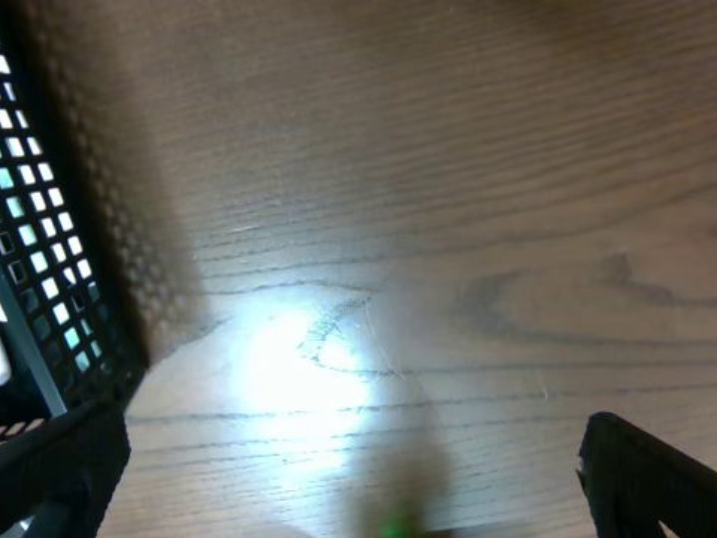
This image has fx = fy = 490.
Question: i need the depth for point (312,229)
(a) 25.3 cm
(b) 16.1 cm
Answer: a

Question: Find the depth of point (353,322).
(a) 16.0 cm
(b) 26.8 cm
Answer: b

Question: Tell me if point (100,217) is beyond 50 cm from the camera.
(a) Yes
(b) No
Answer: b

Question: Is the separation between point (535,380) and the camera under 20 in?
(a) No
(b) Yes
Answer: b

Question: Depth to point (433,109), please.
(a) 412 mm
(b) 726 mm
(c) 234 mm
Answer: c

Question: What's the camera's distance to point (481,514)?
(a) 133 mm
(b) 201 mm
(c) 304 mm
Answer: c

